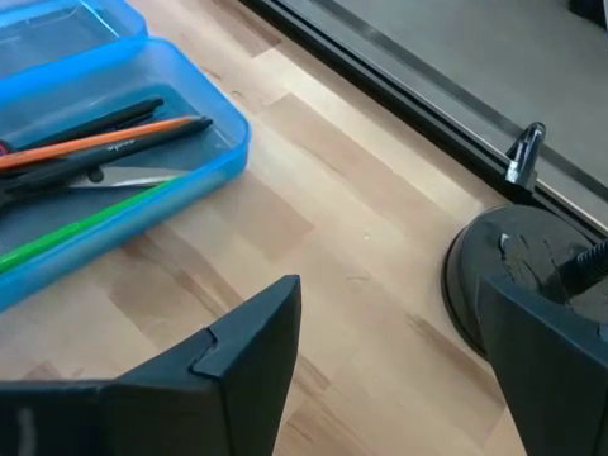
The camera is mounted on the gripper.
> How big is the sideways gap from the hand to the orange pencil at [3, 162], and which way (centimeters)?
Roughly 24.0 cm left for the orange pencil at [3, 162].
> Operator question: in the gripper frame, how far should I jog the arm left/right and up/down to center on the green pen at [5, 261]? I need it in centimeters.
The in-plane displacement from the gripper axis to the green pen at [5, 261] amounts to 21.3 cm left and 4.5 cm down.
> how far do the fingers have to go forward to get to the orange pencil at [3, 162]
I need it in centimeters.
16.4 cm forward.
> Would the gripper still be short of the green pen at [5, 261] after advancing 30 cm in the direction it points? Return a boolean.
False
